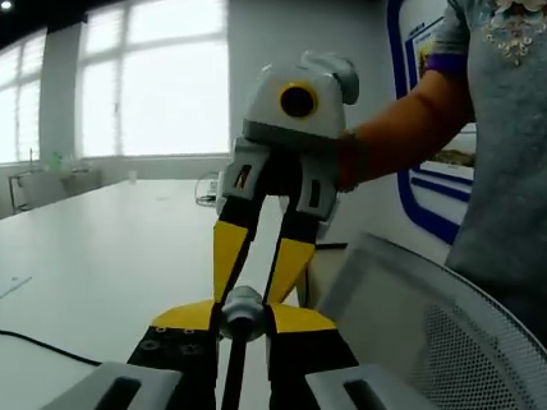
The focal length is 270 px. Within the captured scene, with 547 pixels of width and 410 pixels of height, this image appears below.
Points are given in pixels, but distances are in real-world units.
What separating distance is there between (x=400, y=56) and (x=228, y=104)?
1.758 metres

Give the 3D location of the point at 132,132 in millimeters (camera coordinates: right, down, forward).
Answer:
(-1489, -763, 2514)

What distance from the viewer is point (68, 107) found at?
239.9cm

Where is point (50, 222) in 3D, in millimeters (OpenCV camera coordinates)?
(-876, 93, 806)

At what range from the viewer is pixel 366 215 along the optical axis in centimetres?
260.9

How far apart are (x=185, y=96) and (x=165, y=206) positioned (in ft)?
5.531

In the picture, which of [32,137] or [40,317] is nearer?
[40,317]

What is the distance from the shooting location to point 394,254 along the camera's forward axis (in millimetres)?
305

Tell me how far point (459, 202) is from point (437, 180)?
30.8cm

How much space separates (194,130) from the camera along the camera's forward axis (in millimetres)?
2504

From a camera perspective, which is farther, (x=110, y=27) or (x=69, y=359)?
(x=110, y=27)

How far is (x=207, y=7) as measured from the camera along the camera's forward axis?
2202 mm

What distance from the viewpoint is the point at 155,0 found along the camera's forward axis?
85.75 inches

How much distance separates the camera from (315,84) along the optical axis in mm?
172

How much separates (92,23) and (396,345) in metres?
3.872

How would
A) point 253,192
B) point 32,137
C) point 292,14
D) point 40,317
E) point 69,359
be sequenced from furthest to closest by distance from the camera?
point 32,137, point 292,14, point 40,317, point 69,359, point 253,192

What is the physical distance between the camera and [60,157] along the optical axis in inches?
97.10
